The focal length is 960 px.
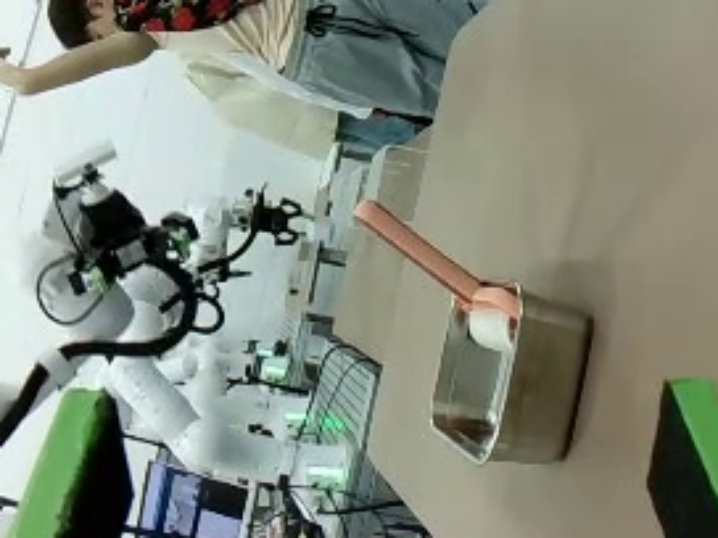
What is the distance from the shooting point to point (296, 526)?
8.323 feet

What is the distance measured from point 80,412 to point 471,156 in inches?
37.28

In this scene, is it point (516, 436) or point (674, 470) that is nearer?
point (674, 470)

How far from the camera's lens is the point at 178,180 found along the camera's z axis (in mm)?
4352

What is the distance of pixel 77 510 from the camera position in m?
0.12

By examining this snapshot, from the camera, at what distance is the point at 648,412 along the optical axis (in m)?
0.53

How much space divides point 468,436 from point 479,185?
1.128 feet

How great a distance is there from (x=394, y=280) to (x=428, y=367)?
3.945 ft

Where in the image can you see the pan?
(502, 370)

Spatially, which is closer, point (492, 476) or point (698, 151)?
point (698, 151)

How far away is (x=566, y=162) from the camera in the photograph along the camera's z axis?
752mm

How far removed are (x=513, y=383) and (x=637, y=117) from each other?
201mm

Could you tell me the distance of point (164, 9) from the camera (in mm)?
1968

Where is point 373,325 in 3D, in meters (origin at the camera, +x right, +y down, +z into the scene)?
(0.036, 0.144, 2.405)

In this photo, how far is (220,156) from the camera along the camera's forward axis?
4.39 metres

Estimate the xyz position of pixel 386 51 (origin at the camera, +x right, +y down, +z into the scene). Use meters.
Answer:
(0.057, -0.455, 1.965)

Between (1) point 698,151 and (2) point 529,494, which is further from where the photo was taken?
(2) point 529,494

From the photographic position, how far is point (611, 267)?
626mm
